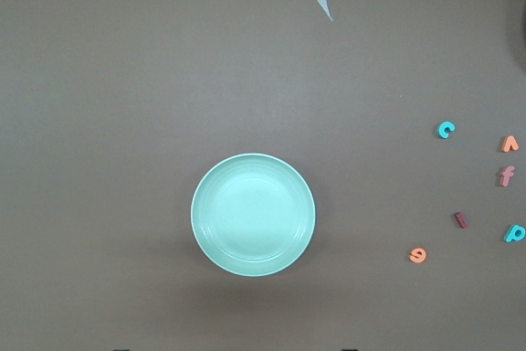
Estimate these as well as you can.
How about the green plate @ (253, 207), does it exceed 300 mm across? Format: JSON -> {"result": false}
